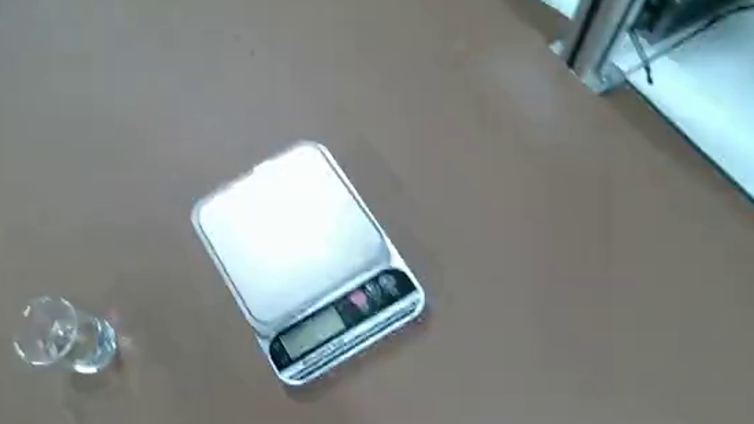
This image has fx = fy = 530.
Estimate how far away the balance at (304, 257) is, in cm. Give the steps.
Real size ≈ 19.9 cm
Edge pixels: (251, 170), (360, 349)
Apparent size = √((360 − 251)² + (349 − 170)²) = 210 px
Distance from the camera = focal length × real size ÷ apparent size = 530 × 19.9 ÷ 210 = 50.2 cm
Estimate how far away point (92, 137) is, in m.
0.59
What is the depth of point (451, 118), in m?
0.55
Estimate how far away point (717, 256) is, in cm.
47.0
